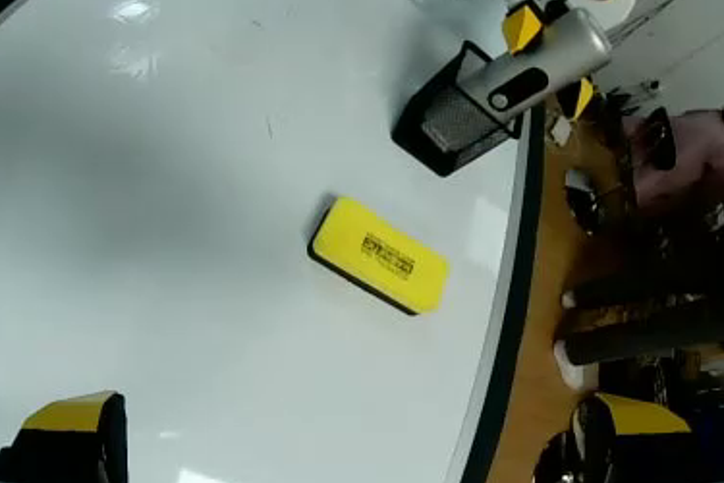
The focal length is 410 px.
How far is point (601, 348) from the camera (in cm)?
126.3
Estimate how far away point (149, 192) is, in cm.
27.1
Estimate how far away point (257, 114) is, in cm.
33.1
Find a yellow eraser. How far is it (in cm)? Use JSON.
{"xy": [356, 244], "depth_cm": 30.2}
